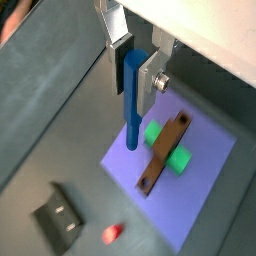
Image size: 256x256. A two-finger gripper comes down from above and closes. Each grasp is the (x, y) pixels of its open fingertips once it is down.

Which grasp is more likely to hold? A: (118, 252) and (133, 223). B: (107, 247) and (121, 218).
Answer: B

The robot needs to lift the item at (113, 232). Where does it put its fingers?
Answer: [[110, 219], [117, 246]]

